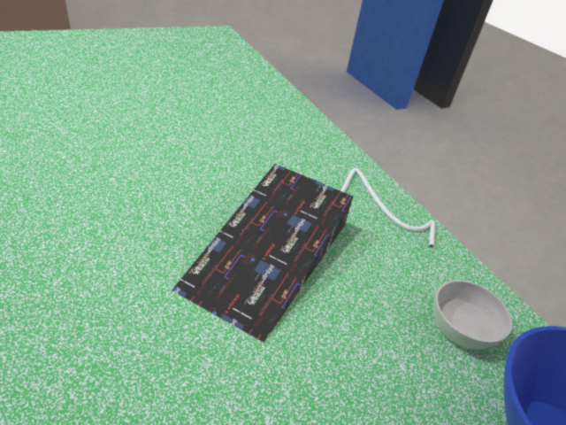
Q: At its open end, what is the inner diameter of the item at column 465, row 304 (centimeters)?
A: 6.7
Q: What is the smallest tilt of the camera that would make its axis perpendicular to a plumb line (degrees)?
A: 40
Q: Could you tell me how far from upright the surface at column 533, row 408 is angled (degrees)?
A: 90
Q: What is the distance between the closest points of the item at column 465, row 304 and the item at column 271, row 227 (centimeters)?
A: 11.7
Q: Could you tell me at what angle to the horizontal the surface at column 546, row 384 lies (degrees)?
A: 61
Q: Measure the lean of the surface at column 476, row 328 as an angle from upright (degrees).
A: 90
